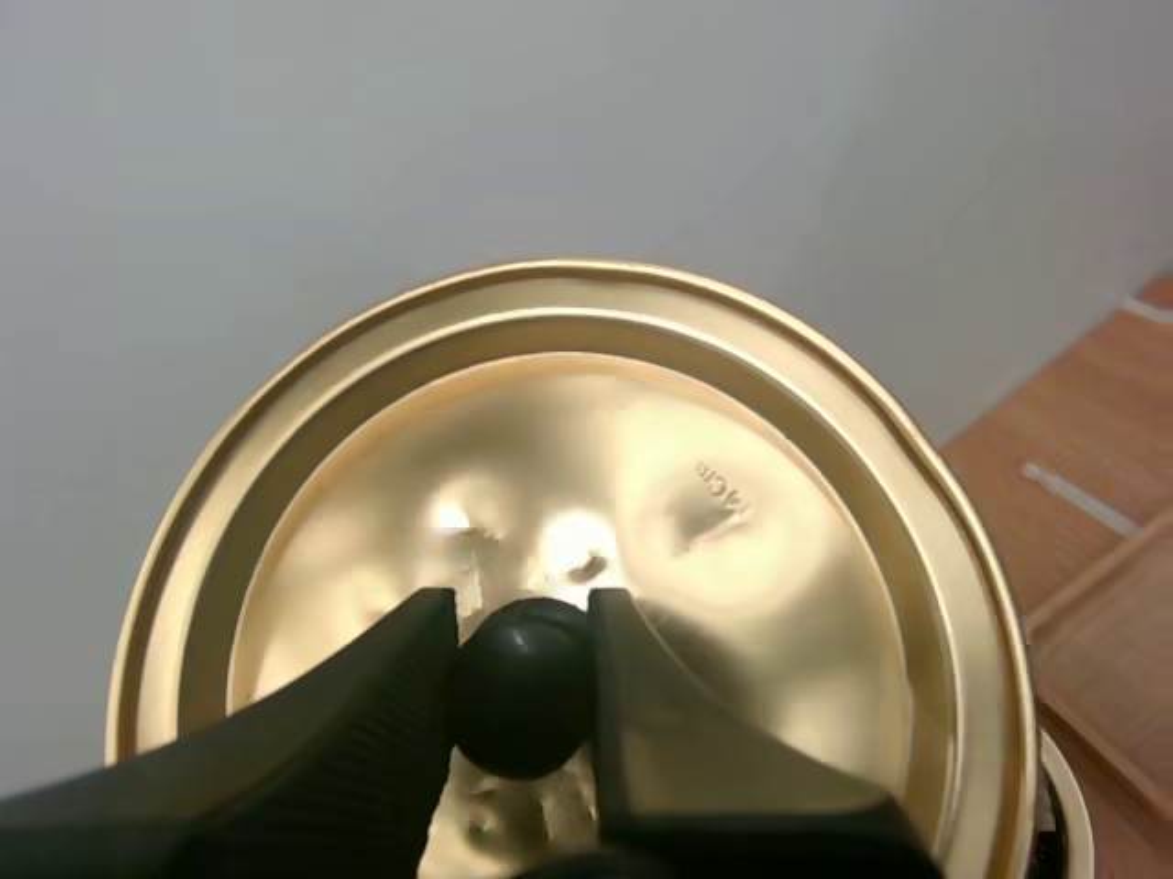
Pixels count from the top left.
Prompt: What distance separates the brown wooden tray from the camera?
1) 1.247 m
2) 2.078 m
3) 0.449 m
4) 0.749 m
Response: 3) 0.449 m

